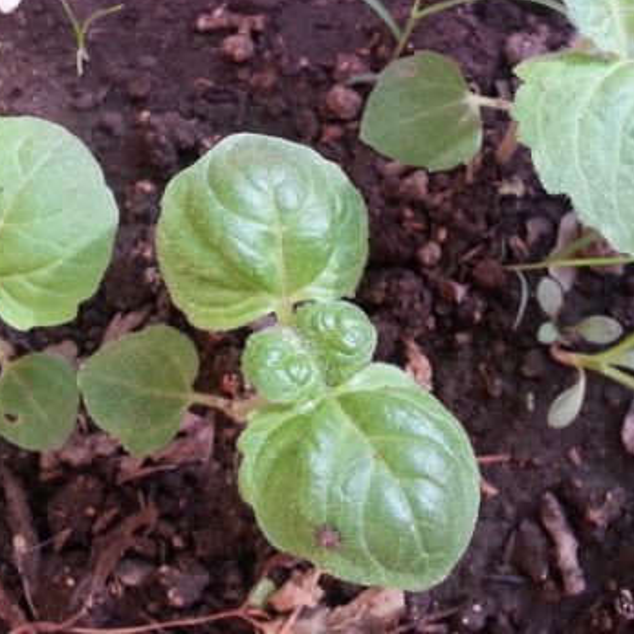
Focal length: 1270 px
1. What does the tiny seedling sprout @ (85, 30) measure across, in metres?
0.010
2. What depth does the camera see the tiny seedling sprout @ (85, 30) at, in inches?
10.1
